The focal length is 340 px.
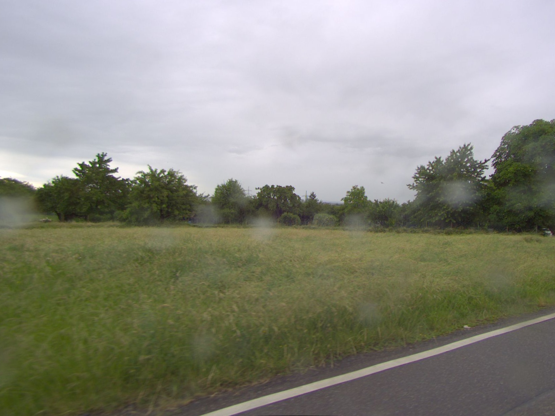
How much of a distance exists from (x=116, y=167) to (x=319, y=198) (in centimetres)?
3169

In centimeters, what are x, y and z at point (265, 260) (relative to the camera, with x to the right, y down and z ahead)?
(-28, 125, 851)

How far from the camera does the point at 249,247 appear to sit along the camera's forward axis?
9935mm

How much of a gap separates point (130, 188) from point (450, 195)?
3402cm

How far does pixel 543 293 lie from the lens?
6.49 metres

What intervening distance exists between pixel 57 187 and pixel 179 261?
138ft

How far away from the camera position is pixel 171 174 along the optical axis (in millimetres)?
40220

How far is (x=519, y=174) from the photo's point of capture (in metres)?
29.3

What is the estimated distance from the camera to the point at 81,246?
9.69m

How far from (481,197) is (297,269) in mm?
33119

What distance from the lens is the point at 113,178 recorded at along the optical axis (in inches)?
1785

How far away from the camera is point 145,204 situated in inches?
1479

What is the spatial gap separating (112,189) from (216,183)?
19685 mm

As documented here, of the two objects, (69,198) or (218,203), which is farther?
(218,203)

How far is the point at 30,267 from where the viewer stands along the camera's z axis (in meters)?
7.35

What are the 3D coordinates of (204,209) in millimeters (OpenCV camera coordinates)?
(-11342, 279, 53847)

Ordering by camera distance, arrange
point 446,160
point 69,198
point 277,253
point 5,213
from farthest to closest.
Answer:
point 69,198, point 5,213, point 446,160, point 277,253

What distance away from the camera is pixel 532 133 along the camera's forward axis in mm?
29207

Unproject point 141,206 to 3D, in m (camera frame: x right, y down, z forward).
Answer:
(-14.92, -0.20, 38.54)

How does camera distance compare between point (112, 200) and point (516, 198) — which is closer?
point (516, 198)

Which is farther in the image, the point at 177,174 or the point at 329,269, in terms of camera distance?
the point at 177,174

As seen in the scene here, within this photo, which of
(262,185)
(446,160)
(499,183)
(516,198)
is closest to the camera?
(516,198)

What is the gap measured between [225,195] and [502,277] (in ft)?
182
